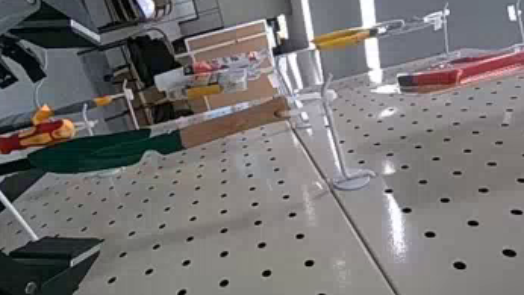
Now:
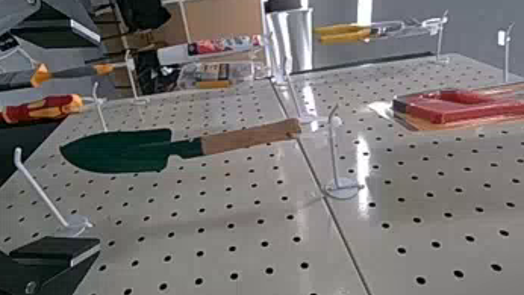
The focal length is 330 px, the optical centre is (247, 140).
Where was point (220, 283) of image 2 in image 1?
[207, 292]
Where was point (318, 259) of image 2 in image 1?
[326, 255]
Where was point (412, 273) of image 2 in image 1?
[447, 258]
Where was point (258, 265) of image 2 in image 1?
[253, 268]
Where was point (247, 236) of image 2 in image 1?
[242, 240]
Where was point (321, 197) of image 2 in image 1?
[328, 190]
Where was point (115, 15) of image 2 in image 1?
[132, 74]
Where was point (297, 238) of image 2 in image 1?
[300, 235]
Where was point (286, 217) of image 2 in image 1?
[288, 215]
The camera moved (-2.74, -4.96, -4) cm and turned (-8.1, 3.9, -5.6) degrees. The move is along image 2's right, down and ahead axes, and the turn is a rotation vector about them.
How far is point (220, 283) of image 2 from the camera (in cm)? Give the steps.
Same point in image 1: (207, 292)
Lens distortion: small
Corrected for the turn = (207, 292) rotated by (8.1, -3.9, 5.6) degrees = (175, 235)
Parallax in y = 235 − 283 = -48 px
Pixels from centre = 235 − 140 = 95 px
Depth = (focal length × move down − pixels from centre × move ahead) ÷ parallax = (330 × (-4.96) − 95 × (-4)) ÷ (-48) = (-1636.8 − (-380)) ÷ (-48) = -1256.8 ÷ (-48) = 26.2 cm
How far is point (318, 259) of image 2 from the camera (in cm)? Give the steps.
Same point in image 1: (326, 255)
Lens distortion: small
Corrected for the turn = (326, 255) rotated by (8.1, -3.9, 5.6) degrees = (291, 209)
Parallax in y = 209 − 259 = -50 px
Pixels from centre = 209 − 140 = 69 px
Depth = (focal length × move down − pixels from centre × move ahead) ÷ parallax = (330 × (-4.96) − 69 × (-4)) ÷ (-50) = (-1636.8 − (-276)) ÷ (-50) = -1360.8 ÷ (-50) = 27.2 cm
